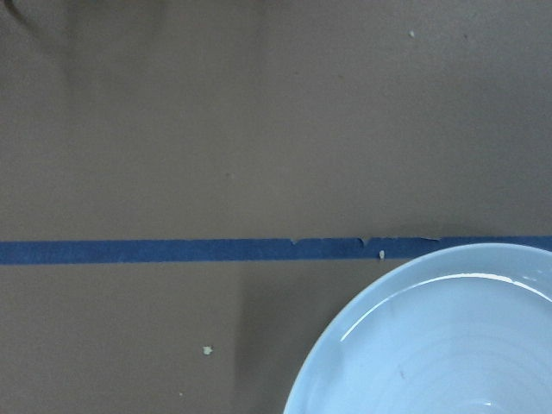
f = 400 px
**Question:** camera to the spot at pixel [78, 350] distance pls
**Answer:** 16.9 cm

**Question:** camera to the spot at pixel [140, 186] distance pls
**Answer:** 17.8 cm

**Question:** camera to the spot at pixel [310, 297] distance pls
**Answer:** 18.0 cm

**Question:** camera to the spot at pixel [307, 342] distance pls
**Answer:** 17.8 cm

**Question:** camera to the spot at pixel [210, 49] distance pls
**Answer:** 18.7 cm

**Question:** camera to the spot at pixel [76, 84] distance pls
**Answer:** 17.9 cm

